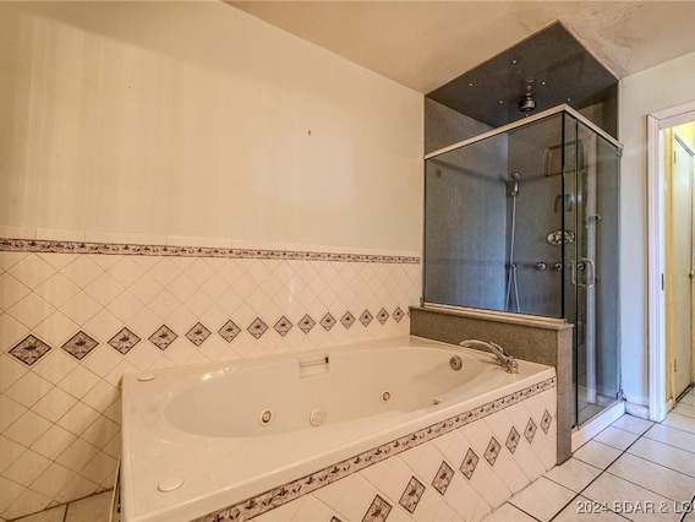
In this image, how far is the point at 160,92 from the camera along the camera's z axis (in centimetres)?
150

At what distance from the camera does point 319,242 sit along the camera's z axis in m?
1.92

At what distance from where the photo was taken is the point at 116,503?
0.97 m

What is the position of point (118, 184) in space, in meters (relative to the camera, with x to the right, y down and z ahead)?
(-0.96, -0.32, 1.42)

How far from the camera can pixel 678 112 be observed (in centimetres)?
191

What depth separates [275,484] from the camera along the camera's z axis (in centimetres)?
76

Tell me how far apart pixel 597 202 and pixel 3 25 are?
3.05 m

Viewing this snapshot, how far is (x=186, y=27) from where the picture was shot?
156cm

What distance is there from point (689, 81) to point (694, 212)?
1.24 metres

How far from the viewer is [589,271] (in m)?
2.00

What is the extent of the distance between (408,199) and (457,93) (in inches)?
33.7

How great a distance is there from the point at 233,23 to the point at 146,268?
1.28m

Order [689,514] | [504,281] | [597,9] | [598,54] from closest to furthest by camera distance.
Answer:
1. [689,514]
2. [597,9]
3. [598,54]
4. [504,281]

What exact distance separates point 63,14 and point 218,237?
1.02m

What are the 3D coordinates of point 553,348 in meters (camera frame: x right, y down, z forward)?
(1.00, 0.42, 1.55)

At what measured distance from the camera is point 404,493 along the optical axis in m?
0.96

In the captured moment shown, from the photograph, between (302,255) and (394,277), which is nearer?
(302,255)

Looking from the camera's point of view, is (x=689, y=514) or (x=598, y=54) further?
(x=598, y=54)

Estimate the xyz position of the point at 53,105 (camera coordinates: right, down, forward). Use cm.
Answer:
(-113, -60, 131)

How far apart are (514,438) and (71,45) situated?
237 centimetres

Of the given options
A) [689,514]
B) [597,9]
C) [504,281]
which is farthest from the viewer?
[504,281]

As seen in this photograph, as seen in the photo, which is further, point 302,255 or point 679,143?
point 679,143

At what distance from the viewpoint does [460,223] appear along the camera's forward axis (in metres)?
2.57
